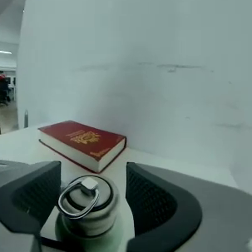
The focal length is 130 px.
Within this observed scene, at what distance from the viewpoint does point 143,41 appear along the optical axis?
34.5 centimetres

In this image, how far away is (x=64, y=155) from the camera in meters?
0.347

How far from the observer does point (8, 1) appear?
671mm

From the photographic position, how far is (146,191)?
0.256ft

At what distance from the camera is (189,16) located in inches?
11.07

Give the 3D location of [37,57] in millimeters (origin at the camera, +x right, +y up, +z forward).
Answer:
(-483, 375, 518)

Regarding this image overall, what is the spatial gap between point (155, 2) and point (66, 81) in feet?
1.510

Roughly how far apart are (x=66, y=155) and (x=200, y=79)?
438 millimetres

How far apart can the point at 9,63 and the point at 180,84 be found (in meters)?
5.478

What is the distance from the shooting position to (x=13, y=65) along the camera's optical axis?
308.2 centimetres

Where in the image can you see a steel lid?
(88, 200)

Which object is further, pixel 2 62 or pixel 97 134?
pixel 2 62

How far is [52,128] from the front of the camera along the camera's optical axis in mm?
406

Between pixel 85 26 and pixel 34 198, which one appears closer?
pixel 34 198

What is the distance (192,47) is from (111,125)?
1.178ft

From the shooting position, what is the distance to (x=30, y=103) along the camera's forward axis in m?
0.627

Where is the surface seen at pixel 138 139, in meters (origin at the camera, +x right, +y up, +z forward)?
(0.043, -0.045, 0.440)

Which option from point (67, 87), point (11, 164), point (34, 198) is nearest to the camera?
point (34, 198)
